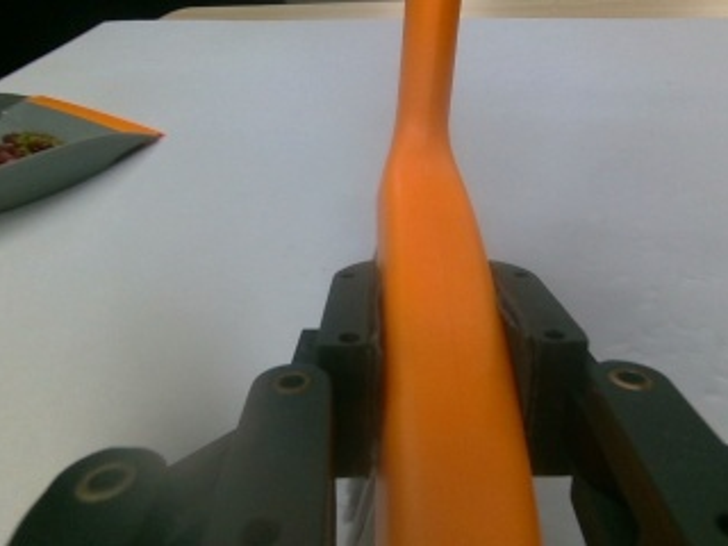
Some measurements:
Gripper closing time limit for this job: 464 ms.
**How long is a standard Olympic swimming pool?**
A standard Olympic swimming pool is 50 metres long.

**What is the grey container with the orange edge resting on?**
It is resting on the white tabletop.

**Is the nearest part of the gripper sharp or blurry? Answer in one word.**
Blurry

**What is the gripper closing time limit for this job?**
464 ms

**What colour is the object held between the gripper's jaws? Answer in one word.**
Orange

**Distance from pixel [78, 112] to the orange handle at pixel [433, 183]? Round it. Write numbers in words.**
Thirty-one centimetres

**How far is pixel [494, 85] to pixel [199, 262]? Round it. Write numbers in words.**
Nineteen centimetres

